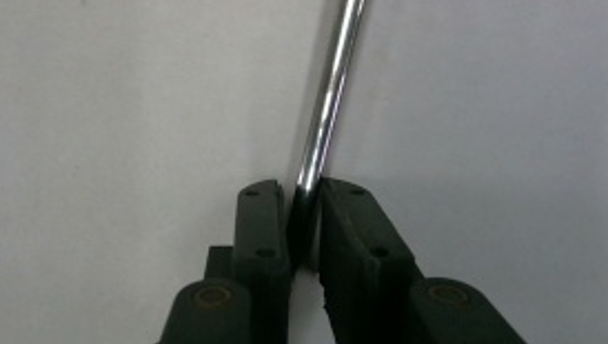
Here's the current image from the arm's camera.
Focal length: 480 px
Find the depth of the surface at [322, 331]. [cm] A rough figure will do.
roughly 11 cm
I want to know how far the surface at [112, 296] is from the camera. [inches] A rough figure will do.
roughly 4 in
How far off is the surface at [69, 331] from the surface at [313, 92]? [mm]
roughly 81 mm
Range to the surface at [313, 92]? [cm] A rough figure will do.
roughly 11 cm
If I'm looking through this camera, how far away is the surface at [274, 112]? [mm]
roughly 108 mm
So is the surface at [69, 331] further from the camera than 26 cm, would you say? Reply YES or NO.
NO
